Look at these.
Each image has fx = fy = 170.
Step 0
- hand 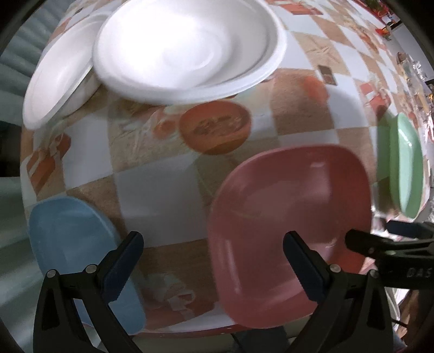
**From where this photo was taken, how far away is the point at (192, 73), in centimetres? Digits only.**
13.9

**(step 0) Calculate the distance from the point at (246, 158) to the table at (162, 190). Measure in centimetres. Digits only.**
8.3

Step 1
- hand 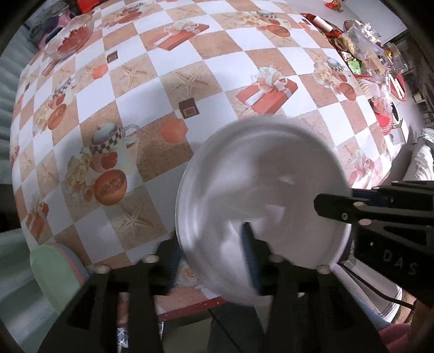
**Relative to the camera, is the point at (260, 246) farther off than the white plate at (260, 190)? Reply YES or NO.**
NO.

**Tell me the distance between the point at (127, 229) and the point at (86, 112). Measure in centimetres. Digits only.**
17.5

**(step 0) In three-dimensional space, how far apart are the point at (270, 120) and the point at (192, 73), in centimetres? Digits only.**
9.1

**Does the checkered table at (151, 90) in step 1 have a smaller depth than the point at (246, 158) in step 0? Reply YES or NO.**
NO.

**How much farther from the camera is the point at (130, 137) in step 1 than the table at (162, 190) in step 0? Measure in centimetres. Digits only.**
2.7

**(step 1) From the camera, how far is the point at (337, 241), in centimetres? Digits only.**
10.5

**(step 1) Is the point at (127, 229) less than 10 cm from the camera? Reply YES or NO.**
NO.

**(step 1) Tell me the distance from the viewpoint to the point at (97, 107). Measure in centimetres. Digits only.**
17.3

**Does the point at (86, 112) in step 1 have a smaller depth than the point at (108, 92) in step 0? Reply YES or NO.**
NO.

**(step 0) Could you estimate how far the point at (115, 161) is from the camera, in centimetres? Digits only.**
14.9

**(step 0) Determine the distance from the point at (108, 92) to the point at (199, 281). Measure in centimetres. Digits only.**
23.6

